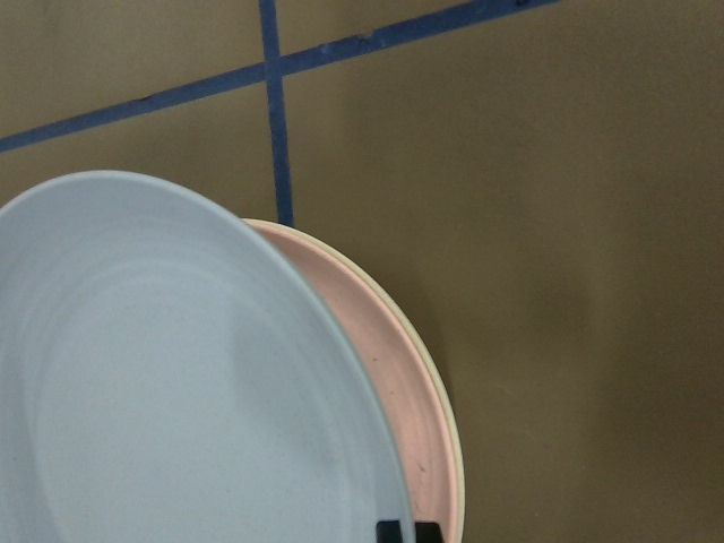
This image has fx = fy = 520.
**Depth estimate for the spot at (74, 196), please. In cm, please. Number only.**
18.4

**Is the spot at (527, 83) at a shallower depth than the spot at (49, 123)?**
yep

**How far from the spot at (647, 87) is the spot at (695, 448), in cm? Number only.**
13.8

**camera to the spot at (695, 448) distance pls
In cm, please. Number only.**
19.7

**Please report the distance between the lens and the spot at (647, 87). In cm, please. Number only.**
19.7

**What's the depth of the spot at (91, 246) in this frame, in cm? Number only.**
19.2

